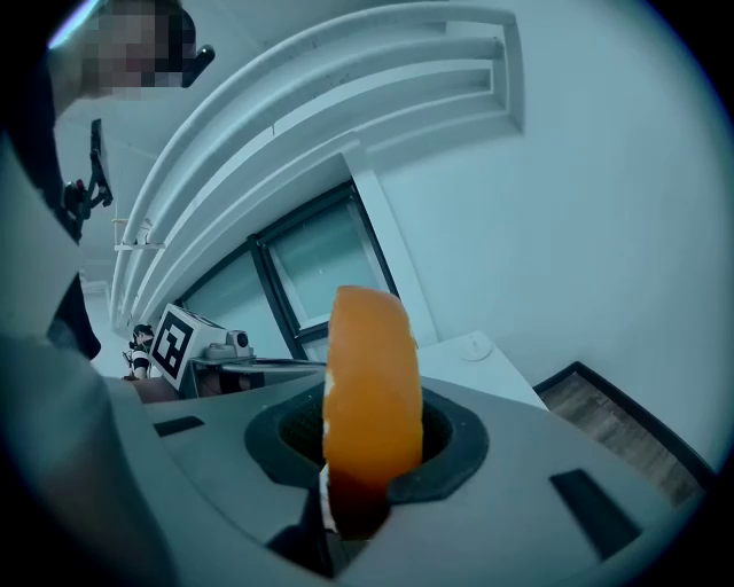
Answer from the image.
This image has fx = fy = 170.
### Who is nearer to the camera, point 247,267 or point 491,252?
Point 491,252.

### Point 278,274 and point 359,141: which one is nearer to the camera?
Point 359,141.

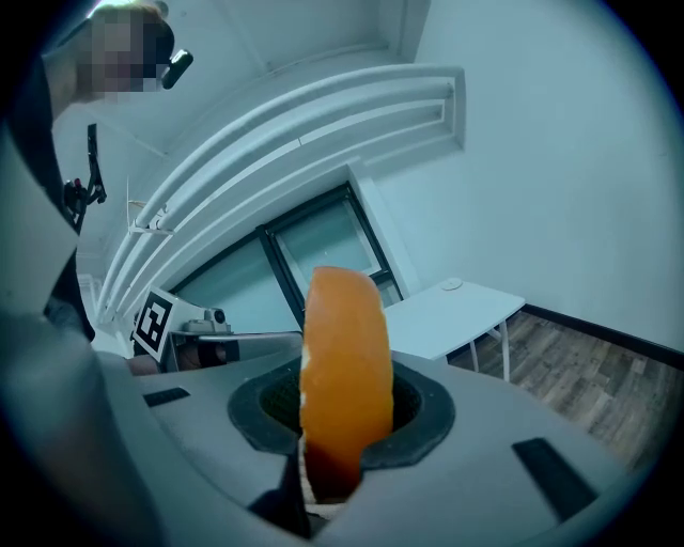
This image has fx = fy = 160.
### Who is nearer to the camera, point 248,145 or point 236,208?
Point 248,145.

